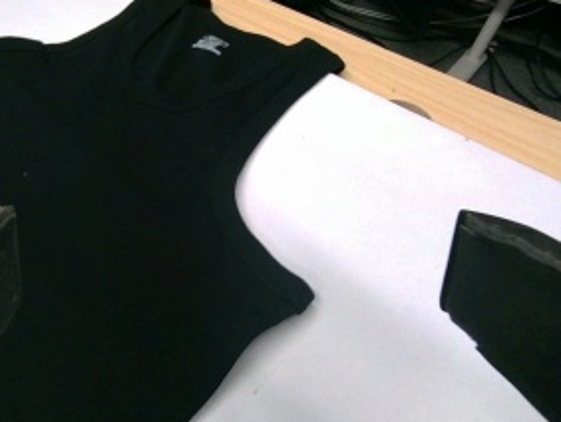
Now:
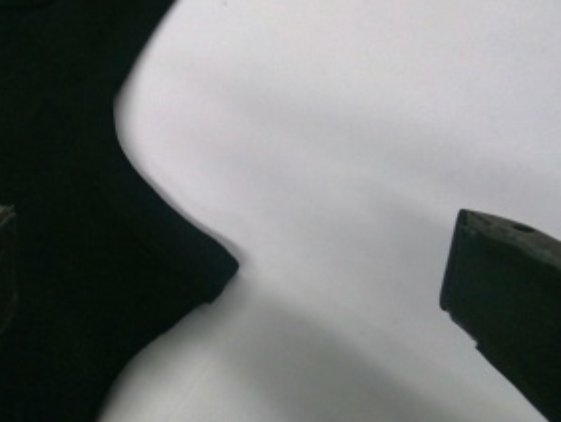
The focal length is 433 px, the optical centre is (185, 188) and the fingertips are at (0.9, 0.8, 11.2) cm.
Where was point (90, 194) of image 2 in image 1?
[220, 240]
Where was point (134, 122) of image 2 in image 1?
[246, 202]
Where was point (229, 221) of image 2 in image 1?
[304, 272]
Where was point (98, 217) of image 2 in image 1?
[226, 255]
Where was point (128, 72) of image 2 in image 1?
[241, 169]
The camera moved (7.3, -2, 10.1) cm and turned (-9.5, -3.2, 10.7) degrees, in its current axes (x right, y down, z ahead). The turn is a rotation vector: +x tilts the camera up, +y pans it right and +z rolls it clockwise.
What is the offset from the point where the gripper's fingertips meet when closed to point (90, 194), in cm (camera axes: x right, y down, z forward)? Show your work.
In image 1: (220, 240)
Lens distortion: small
With the camera's turn undone = (220, 240) rotated by (9.5, 3.2, -10.7) degrees = (247, 159)
Shift in x = 247 - 90 = 157 px
Pixels from centre = 247 - 185 = 62 px
Depth = (focal length * move right - pixels from centre * move ahead) / shift = (433 * 7.3 - 62 * 10.1) / 157 = (3160.9 - 626.2) / 157 = 2534.7 / 157 = 16.1 cm
Right of the camera = (x - centre x) * depth / focal length = (90 - 185) * 16.1 / 433 = -3.5 cm
Down from the camera = (y - centre y) * depth / focal length = (194 - 188) * 16.1 / 433 = 0.2 cm
Offset = (right, down, depth) - fingertips = (-3.5, 0.2, 16.1) - (0.9, 0.8, 11.2) = (-4.4, -0.6, 4.9) cm
If I closed now, would that point be between the fingertips? no
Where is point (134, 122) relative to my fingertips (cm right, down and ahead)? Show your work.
In image 1: (246, 202)
Lens distortion: small
With the camera's turn undone = (246, 202) rotated by (9.5, 3.2, -10.7) degrees = (266, 116)
Shift in x = 266 - 134 = 132 px
Pixels from centre = 266 - 185 = 81 px
Depth = (focal length * move right - pixels from centre * move ahead) / shift = (433 * 7.3 - 81 * 10.1) / 132 = (3160.9 - 818.1) / 132 = 2342.8 / 132 = 17.7 cm
Right of the camera = (x - centre x) * depth / focal length = (134 - 185) * 17.7 / 433 = -2.1 cm
Down from the camera = (y - centre y) * depth / focal length = (122 - 188) * 17.7 / 433 = -2.7 cm
Offset = (right, down, depth) - fingertips = (-2.1, -2.7, 17.7) - (0.9, 0.8, 11.2) = (-3.0, -3.5, 6.5) cm
If I closed now, would that point be between the fingertips? no
